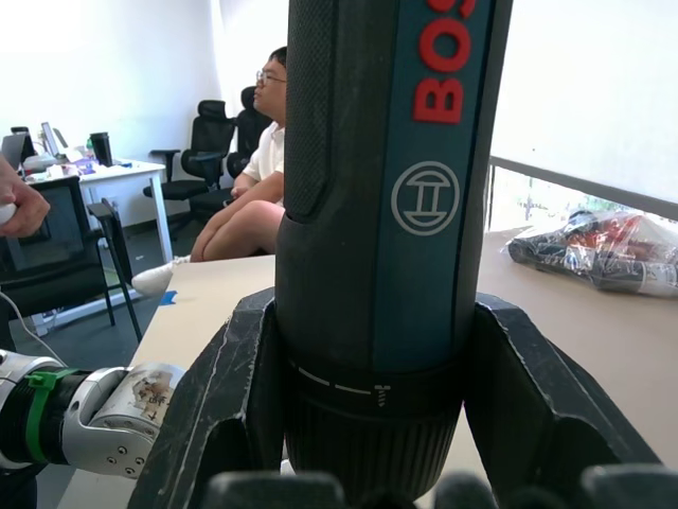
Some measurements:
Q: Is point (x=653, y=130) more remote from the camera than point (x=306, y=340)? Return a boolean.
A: True
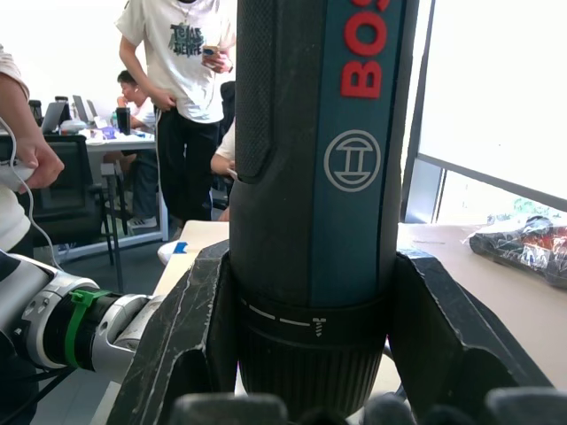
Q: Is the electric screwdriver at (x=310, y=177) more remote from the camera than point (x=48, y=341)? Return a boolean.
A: False
